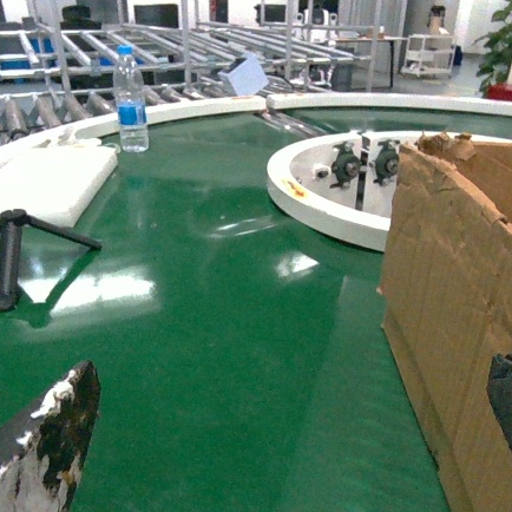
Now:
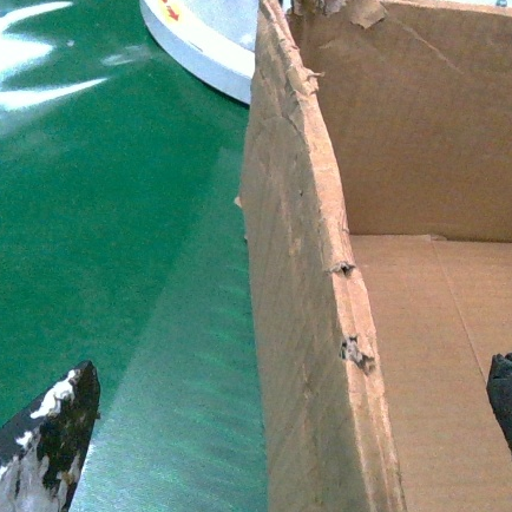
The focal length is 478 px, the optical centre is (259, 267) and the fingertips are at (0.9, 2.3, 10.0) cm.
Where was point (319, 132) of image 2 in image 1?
[466, 182]
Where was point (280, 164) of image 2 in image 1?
[432, 222]
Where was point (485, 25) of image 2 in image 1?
out of view
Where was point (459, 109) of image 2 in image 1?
out of view
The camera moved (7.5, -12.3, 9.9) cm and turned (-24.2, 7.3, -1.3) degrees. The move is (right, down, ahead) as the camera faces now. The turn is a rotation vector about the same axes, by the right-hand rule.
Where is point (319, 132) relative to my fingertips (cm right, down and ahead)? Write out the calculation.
Same point in image 1: (466, 182)
Lens distortion: small
Without the rotation = (466, 182) rotated by (24.2, -7.3, 1.3) degrees = (431, -42)
Shift in y = -42 - 132 = -174 px
Pixels from centre = -42 - 267 = -309 px
Depth = (focal length * move down - pixels from centre * move ahead) / shift = (478 * (-12.3) - (-309) * 9.9) / (-174) = (-5879.4 - (-3059.1)) / (-174) = -2820.3 / (-174) = 16.2 cm
Right of the camera = (x - centre x) * depth / focal length = (319 - 259) * 16.2 / 478 = 2.0 cm
Down from the camera = (y - centre y) * depth / focal length = (132 - 267) * 16.2 / 478 = -4.6 cm
Offset = (right, down, depth) - fingertips = (2.0, -4.6, 16.2) - (0.9, 2.3, 10.0) = (1.1, -6.9, 6.2) cm
Would the fingertips close on that exact spot? no
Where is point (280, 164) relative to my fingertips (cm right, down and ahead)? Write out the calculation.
Same point in image 1: (432, 222)
Lens distortion: small
Without the rotation = (432, 222) rotated by (24.2, -7.3, 1.3) degrees = (387, 6)
Shift in y = 6 - 164 = -158 px
Pixels from centre = 6 - 267 = -261 px
Depth = (focal length * move down - pixels from centre * move ahead) / shift = (478 * (-12.3) - (-261) * 9.9) / (-158) = (-5879.4 - (-2583.9)) / (-158) = -3295.5 / (-158) = 20.9 cm
Right of the camera = (x - centre x) * depth / focal length = (280 - 259) * 20.9 / 478 = 0.9 cm
Down from the camera = (y - centre y) * depth / focal length = (164 - 267) * 20.9 / 478 = -4.5 cm
Offset = (right, down, depth) - fingertips = (0.9, -4.5, 20.9) - (0.9, 2.3, 10.0) = (0.0, -6.8, 10.9) cm
Would the fingertips close on that exact spot? no
